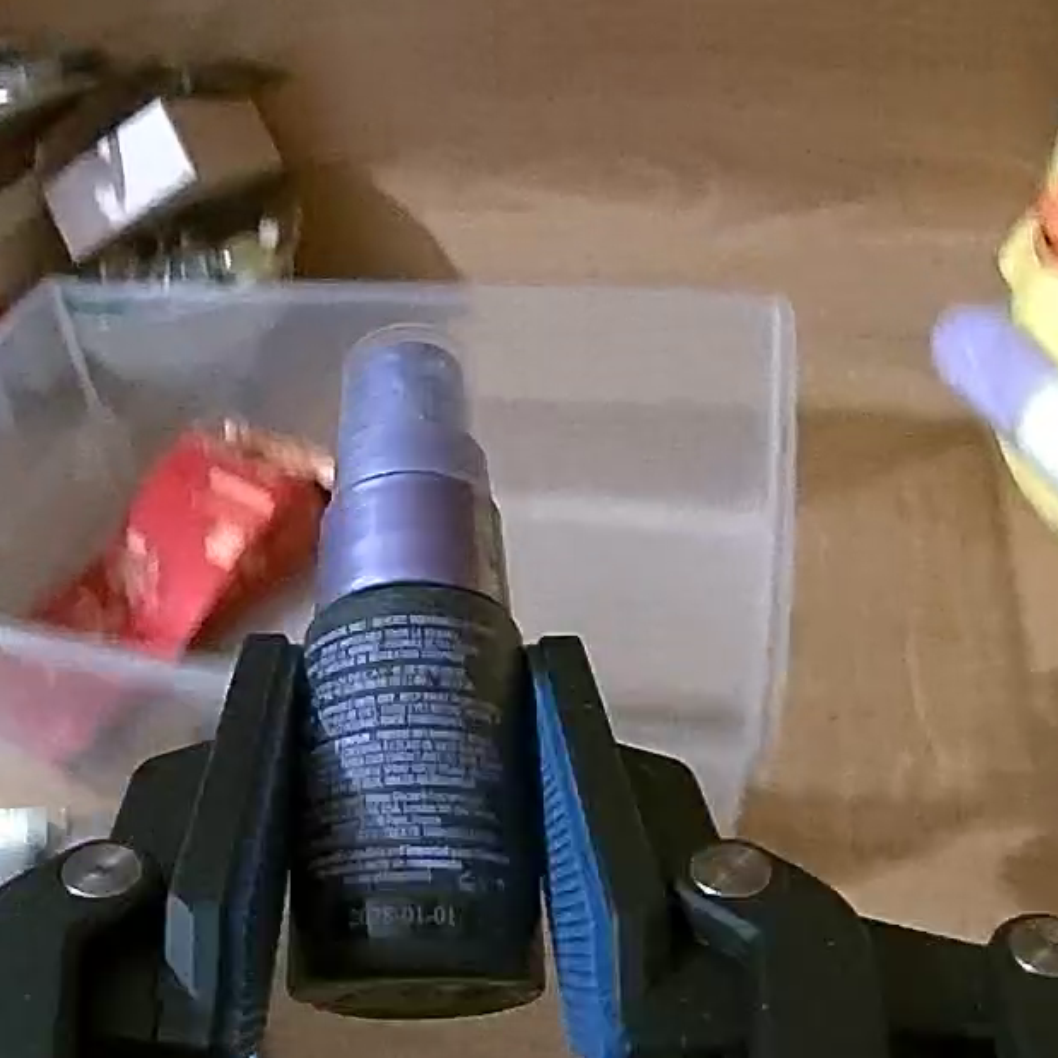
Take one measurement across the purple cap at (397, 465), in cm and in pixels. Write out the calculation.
Physical size: about 1.9 cm
Opposite edges: (335, 467), (484, 463)
Size in pixels = sqrt((484 - 335)^2 + (467 - 463)^2) = 149 px
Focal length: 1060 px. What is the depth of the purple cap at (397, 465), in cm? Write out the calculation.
Distance = focal length * physical size / size in pixels = 1060 * 1.9 / 149 = 13.5 cm
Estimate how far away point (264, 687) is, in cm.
10.2
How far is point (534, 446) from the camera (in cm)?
34.1
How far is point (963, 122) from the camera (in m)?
0.333
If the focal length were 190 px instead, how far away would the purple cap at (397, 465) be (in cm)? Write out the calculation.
Distance = focal length * physical size / size in pixels = 190 * 1.9 / 149 = 2.4 cm
